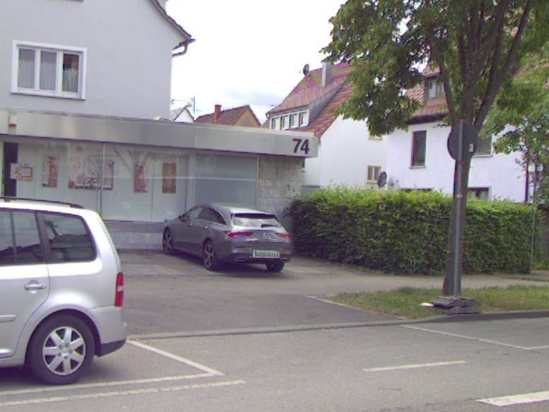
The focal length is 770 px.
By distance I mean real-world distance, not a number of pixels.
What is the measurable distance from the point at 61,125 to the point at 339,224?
7.76 metres

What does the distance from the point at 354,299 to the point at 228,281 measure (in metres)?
2.67

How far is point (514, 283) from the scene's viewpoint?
17050 millimetres

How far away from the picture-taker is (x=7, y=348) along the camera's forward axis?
20.6 feet

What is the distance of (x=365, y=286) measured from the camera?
15.5 meters

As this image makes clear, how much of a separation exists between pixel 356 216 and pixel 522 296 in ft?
19.3

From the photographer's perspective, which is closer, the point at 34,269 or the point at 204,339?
the point at 34,269

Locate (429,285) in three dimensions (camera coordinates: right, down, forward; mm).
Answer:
(2902, 1479, 15681)

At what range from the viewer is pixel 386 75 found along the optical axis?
52.3 ft

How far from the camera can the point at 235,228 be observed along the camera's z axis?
16725 mm

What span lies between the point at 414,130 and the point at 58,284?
4063 centimetres

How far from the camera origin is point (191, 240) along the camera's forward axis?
17.7 meters

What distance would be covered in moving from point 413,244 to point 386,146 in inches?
1018

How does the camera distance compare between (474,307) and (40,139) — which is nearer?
(474,307)

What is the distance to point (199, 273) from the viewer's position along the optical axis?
1615 cm

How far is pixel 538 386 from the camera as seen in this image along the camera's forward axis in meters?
7.72

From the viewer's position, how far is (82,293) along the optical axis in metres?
6.75

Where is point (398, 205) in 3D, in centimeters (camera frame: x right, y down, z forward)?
(285, -2, 1918)

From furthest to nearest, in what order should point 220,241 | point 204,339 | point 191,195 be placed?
point 191,195 > point 220,241 > point 204,339

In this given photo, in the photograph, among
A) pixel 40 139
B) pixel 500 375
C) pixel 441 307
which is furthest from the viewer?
pixel 40 139

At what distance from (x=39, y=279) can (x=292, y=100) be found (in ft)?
158

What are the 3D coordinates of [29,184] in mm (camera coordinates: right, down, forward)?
(-6444, -569, 19574)

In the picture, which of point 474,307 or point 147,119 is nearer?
point 474,307
